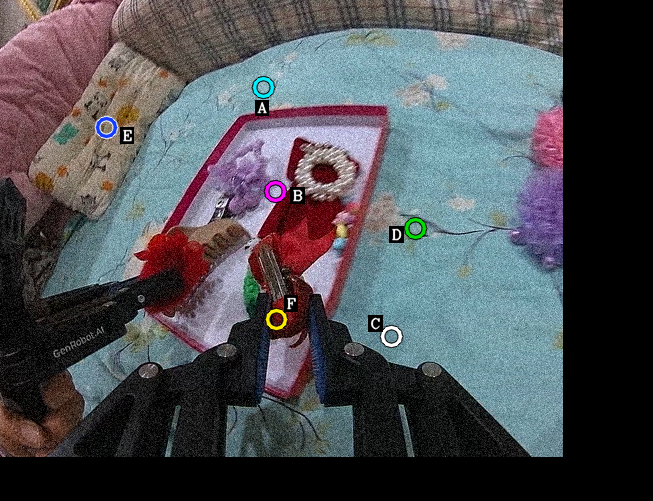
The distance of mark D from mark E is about 0.638 metres.
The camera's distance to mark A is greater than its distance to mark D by 0.175 metres.
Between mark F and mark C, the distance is 0.089 metres.
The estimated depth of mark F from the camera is 0.114 metres.
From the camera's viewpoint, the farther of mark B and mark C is mark B.
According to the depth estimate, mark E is 0.469 metres from the camera.
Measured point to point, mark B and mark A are 0.209 metres apart.
